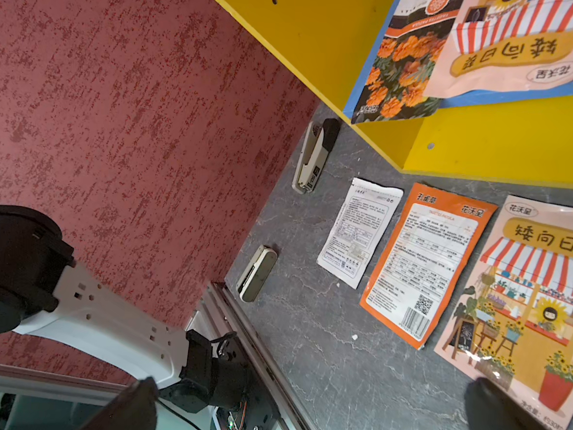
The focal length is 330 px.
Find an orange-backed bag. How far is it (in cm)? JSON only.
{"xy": [441, 224], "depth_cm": 39.3}
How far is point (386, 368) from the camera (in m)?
0.37
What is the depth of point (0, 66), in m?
0.54
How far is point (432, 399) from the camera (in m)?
0.33
